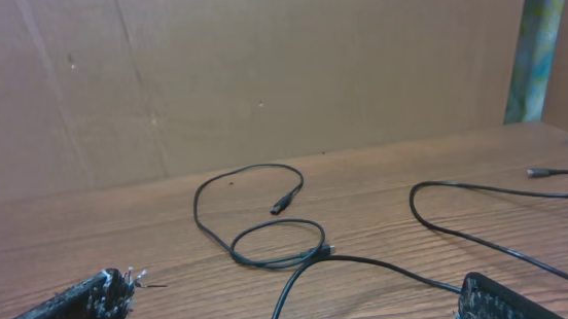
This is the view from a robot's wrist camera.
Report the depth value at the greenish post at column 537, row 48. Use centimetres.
59.5 centimetres.
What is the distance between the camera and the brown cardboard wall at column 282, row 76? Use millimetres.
586 millimetres.
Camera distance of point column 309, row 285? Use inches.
13.3 inches.
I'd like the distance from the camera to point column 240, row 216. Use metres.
0.477 metres.
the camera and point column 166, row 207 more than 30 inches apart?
No.
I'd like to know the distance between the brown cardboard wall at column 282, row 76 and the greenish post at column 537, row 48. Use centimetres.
47.5 centimetres.
